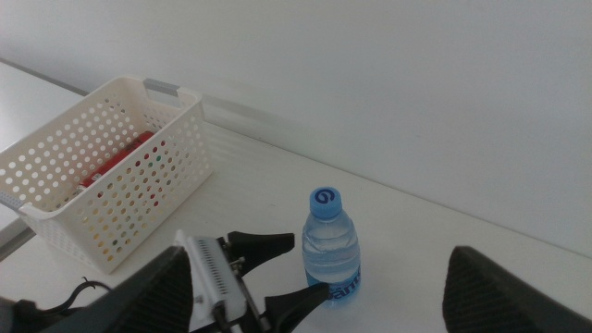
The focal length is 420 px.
**Question:** Is the fingertip distance to the bottle near (329, 237) shorter than 200 millimetres? Return a boolean.
**Answer:** False

